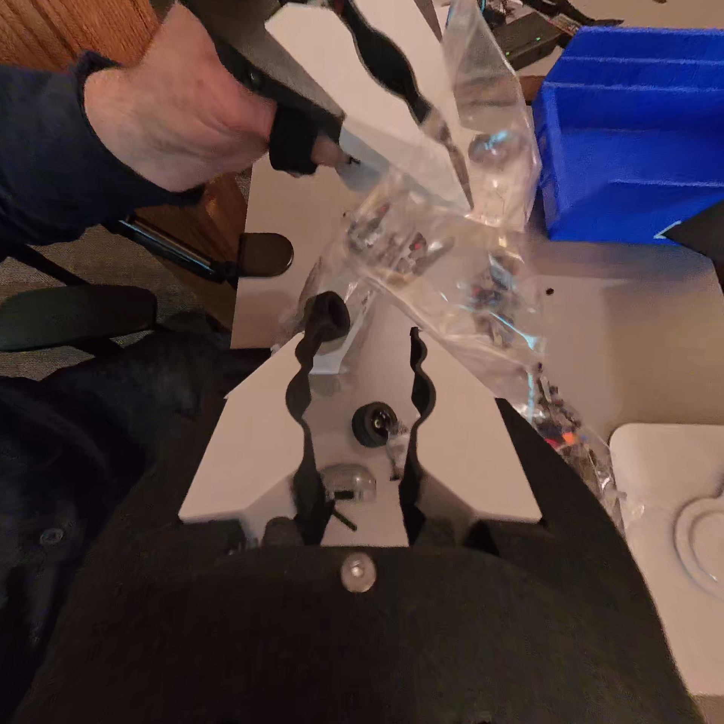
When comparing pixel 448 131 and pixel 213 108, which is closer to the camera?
pixel 448 131

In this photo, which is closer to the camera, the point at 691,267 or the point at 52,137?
the point at 52,137

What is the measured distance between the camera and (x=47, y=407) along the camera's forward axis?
0.328 meters

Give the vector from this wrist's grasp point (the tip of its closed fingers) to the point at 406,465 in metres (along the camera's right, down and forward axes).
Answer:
(0.011, 0.042, -0.074)

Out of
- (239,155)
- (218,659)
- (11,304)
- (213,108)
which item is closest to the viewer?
(218,659)

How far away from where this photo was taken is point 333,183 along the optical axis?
40.7 cm

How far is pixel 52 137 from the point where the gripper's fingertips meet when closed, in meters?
0.254

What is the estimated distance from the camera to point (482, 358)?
0.988ft

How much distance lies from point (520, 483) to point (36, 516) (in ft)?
1.202

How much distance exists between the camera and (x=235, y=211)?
64.7cm

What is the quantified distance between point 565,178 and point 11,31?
58.2 centimetres

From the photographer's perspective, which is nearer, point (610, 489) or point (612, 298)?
point (610, 489)

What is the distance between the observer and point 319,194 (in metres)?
0.403

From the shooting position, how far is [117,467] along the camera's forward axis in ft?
1.124

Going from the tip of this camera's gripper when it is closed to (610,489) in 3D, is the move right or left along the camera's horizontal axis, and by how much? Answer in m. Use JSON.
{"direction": "right", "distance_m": 0.246}

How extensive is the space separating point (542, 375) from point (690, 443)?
0.516 feet

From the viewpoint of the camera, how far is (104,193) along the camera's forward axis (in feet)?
0.776

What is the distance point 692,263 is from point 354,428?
1.499ft

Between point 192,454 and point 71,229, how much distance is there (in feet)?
1.139

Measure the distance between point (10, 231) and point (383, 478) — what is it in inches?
16.34

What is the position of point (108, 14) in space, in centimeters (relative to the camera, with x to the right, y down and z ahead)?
(-27.7, -38.0, 33.2)

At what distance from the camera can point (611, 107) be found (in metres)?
0.400

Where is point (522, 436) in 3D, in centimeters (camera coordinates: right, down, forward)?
(4.2, 1.9, 8.0)

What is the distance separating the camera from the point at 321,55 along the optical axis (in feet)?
0.372

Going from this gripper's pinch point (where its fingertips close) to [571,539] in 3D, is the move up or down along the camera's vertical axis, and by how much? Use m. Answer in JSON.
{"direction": "down", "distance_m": 0.049}

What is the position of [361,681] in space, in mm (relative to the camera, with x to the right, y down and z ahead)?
(0, 41, 39)

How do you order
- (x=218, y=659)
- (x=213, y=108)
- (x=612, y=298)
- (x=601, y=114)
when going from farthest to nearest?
1. (x=601, y=114)
2. (x=612, y=298)
3. (x=213, y=108)
4. (x=218, y=659)
